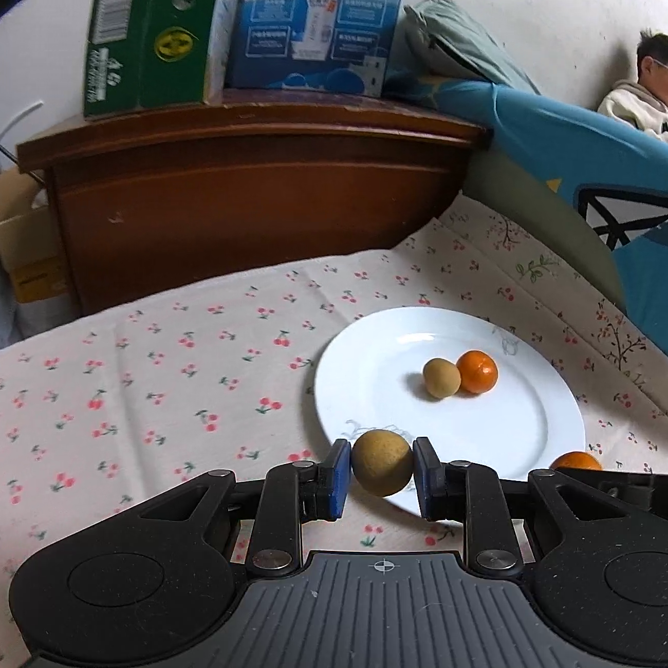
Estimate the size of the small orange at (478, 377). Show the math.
Real span ≈ 3.2 cm
Edges: (473, 350), (482, 392)
Span in the image = √((482 - 473)² + (392 - 350)²) = 43 px
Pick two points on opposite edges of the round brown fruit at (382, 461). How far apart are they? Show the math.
Real span ≈ 2.6 cm
Edges: (382, 429), (382, 496)
Span in the image = 496 - 429 = 67 px
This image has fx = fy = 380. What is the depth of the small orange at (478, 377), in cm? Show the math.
Distance from the camera = focal length · real span / span in the image = 380 · 3.2 / 43 = 28.3 cm
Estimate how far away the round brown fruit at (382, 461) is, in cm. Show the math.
Distance from the camera = focal length · real span / span in the image = 380 · 2.6 / 67 = 14.7 cm
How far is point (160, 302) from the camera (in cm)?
29.4
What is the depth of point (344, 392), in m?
0.257
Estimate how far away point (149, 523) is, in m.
0.062
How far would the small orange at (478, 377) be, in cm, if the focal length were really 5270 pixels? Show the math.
Distance from the camera = focal length · real span / span in the image = 5270 · 3.2 / 43 = 392.2 cm
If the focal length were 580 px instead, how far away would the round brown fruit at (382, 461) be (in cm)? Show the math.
Distance from the camera = focal length · real span / span in the image = 580 · 2.6 / 67 = 22.5 cm
